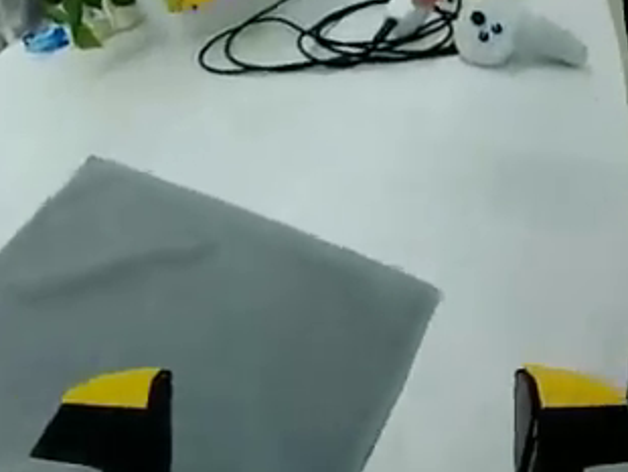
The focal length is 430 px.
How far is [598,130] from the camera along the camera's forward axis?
288mm

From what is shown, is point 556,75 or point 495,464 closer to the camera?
point 495,464

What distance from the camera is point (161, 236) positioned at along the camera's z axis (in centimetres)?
29.9

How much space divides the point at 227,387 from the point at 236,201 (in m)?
0.138

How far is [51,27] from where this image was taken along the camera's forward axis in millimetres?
610

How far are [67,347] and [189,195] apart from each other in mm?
148

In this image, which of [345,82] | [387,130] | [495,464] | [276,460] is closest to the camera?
[495,464]

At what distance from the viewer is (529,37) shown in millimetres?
335

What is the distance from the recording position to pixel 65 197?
0.350 m

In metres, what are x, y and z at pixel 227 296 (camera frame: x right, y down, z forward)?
(-0.053, 0.038, 0.258)

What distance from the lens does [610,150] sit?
27.2cm

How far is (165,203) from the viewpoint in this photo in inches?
12.61

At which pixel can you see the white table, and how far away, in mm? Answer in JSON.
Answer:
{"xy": [477, 173], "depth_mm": 284}

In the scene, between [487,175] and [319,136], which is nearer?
[487,175]

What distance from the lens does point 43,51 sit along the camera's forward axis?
0.656m

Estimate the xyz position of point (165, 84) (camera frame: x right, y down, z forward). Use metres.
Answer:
(-0.173, -0.166, 0.447)

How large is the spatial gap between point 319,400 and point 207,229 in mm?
144

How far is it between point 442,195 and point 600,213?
0.112 meters

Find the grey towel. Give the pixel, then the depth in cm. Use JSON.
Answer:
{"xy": [246, 365], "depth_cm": 22.7}
